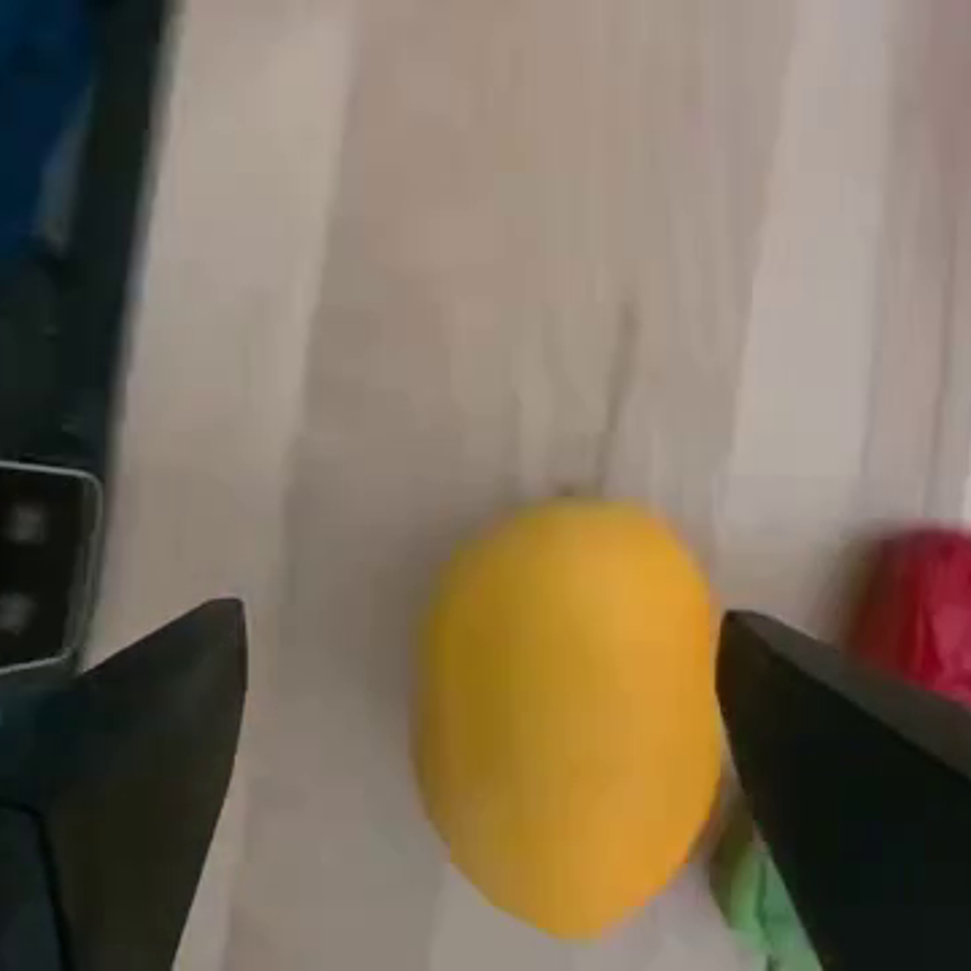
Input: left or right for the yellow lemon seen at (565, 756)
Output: Right
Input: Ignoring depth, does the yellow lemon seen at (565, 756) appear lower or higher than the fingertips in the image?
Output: Lower
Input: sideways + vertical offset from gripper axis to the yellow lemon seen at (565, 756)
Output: 0.6 inches right; 1.4 inches down
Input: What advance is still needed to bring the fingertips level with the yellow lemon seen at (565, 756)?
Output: 0.9 inches
